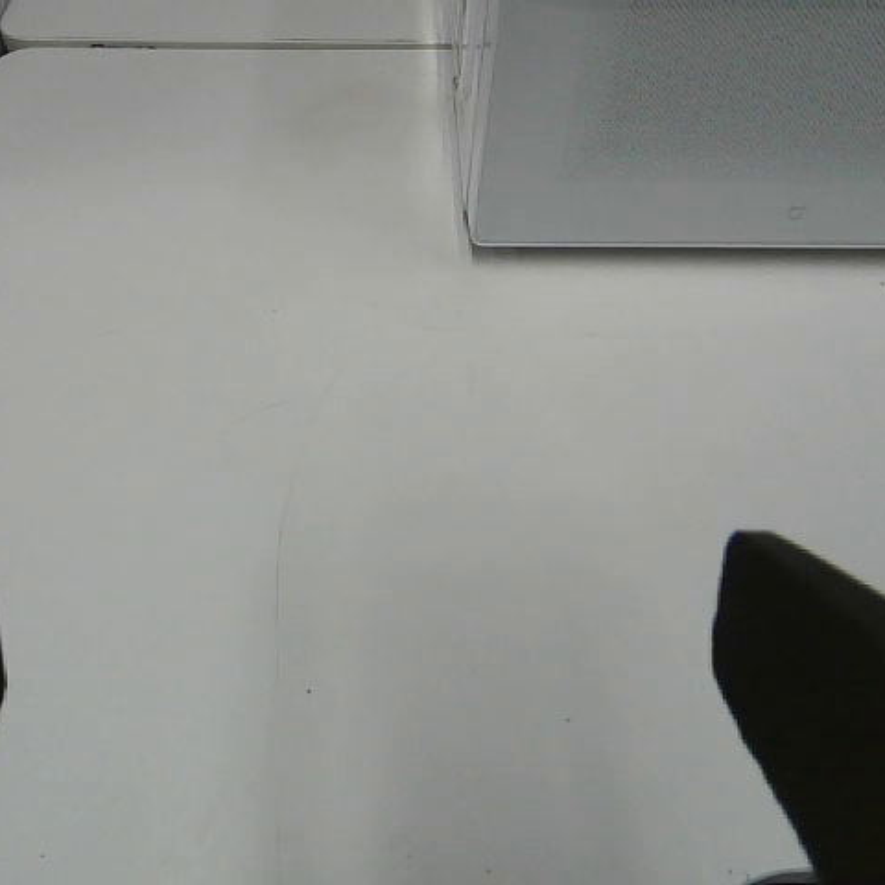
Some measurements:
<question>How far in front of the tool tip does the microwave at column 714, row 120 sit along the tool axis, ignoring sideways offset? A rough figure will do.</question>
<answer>About 0.37 meters, forward only.</answer>
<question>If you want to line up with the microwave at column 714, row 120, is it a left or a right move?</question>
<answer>right</answer>
